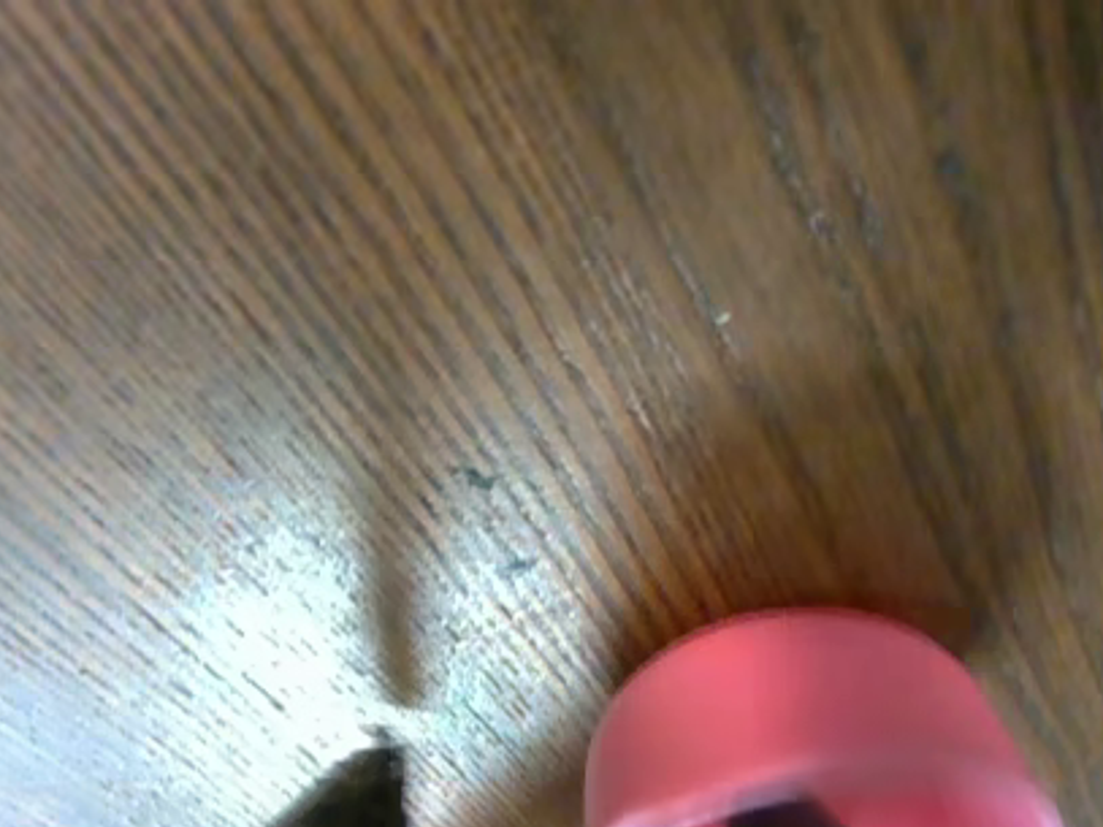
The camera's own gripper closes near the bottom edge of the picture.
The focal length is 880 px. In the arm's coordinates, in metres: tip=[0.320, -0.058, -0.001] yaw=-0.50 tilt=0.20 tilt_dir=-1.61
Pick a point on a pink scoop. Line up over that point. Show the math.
Pink scoop: pixel (800, 703)
Going straight down, the gripper lands at: (565, 717)
Error right in the image: about 0.022 m
Error up in the image: about 0.019 m
Image right, in the arm's axes = (cos(yaw), sin(yaw)) = (cos(-0.50), sin(-0.50)) = (0.878, -0.479)
Image up, in the arm's axes = (-sin(yaw), cos(yaw)) = (0.479, 0.878)
Move = error right * image right + error up * image up = 0.022 * (0.878, -0.479) + 0.019 * (0.479, 0.878) = (0.028, 0.006) m
New position = tip + move = (0.320, -0.058) + (0.028, 0.006) = (0.348, -0.052) m
Length of the move = sqrt(0.028^2 + 0.006^2) = 0.029 m
Lined up before moving (within 0.02 m)? 0.029 >= 0.02, so no
